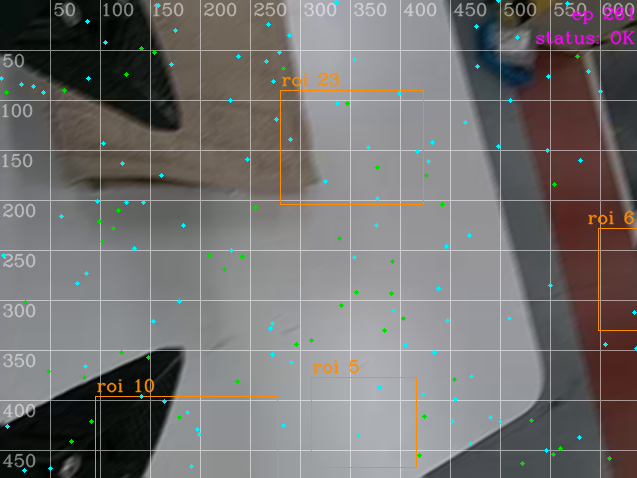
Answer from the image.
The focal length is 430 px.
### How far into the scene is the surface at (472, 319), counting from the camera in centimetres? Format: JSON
{"value_cm": 39.2}

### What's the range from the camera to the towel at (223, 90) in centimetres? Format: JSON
{"value_cm": 30.3}

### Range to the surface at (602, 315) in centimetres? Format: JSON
{"value_cm": 199.1}

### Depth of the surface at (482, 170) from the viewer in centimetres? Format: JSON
{"value_cm": 44.5}

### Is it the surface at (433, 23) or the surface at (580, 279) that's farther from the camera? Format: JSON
{"value": "surface at (580, 279)"}

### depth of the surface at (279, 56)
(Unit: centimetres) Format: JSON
{"value_cm": 32.7}

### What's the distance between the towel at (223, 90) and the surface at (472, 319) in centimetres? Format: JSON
{"value_cm": 28.8}

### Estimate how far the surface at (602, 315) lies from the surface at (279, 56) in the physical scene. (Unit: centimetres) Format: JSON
{"value_cm": 224.0}

